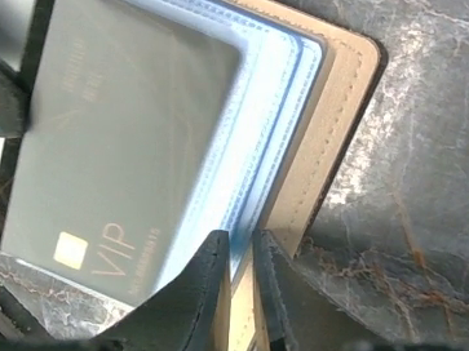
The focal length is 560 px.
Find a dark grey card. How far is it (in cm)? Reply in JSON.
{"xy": [133, 81], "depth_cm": 14.7}
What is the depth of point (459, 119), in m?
0.125
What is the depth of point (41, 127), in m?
0.154
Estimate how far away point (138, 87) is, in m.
0.147
